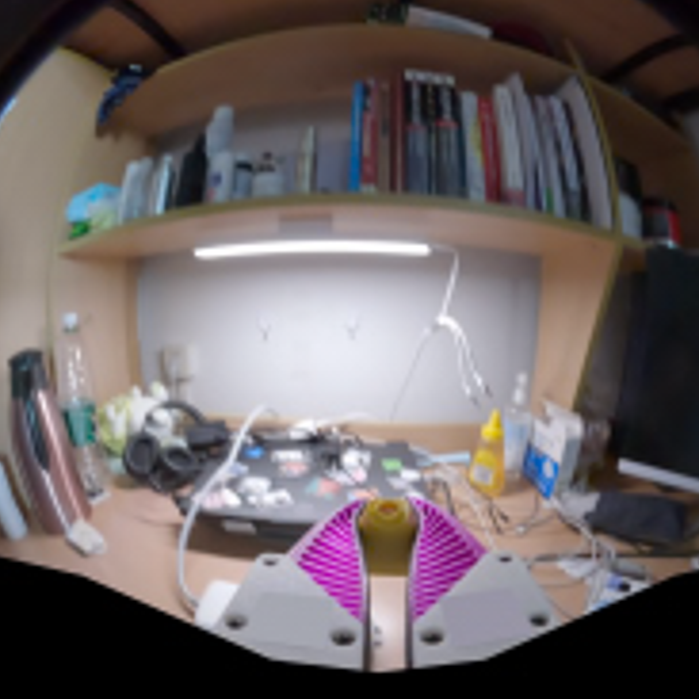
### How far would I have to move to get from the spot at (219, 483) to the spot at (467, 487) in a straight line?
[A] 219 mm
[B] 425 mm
B

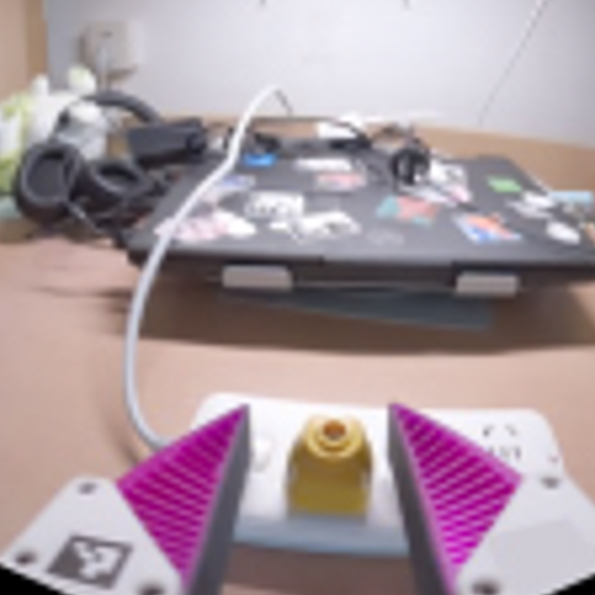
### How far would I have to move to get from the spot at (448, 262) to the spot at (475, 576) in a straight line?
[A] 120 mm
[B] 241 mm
B

